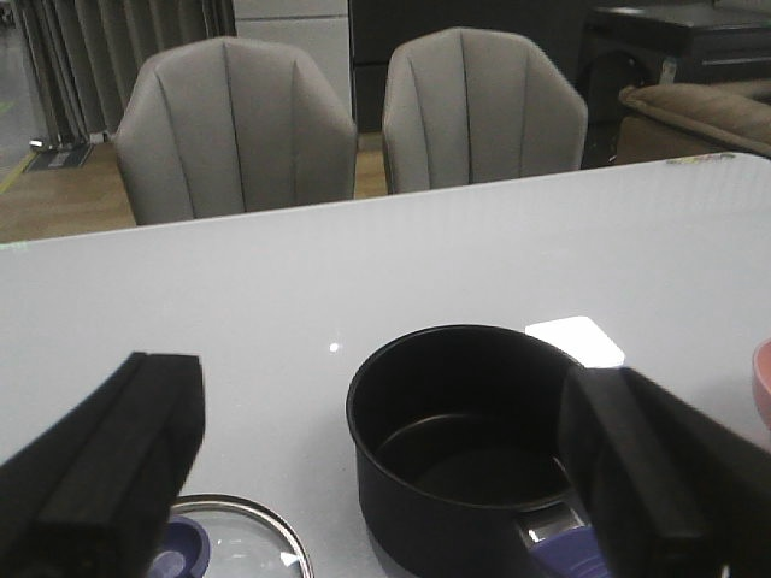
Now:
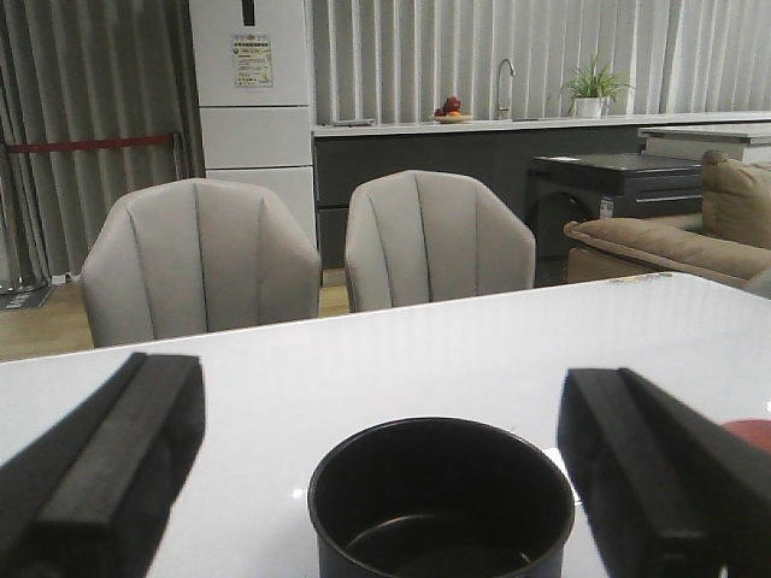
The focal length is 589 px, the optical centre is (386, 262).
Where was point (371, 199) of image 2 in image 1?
[412, 63]
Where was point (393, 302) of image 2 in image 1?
[431, 179]
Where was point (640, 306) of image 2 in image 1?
[697, 192]
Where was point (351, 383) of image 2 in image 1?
[387, 272]
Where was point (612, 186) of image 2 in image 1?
[677, 45]
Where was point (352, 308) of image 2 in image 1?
[388, 184]
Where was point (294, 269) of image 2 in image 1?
[329, 141]
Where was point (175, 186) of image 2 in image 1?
[203, 45]
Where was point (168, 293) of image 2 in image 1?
[202, 163]
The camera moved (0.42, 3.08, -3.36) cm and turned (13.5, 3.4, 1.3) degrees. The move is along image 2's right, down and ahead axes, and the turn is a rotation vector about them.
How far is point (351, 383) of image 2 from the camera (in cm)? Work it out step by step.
Match in image 1: (387, 272)
Lens distortion: small
Without the rotation = (387, 272) rotated by (-13.5, -3.4, -1.3) degrees = (353, 415)
Disparity in y = 415 - 383 = 32 px
Pixels from centre = 415 - 262 = 153 px
Depth = (focal length * move down - pixels from centre * move ahead) / disparity = (589 * 3.08 - 153 * (-3.36)) / 32 = (1814.12 - (-514.08)) / 32 = 2328.2 / 32 = 72.8 cm
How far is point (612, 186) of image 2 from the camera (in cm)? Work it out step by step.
Match in image 1: (677, 45)
Lens distortion: small
Without the rotation = (677, 45) rotated by (-13.5, -3.4, -1.3) degrees = (617, 191)
Disparity in x = 617 - 612 = 5 px, too small to triangulate
Estimated depth ≈ 208.1 cm
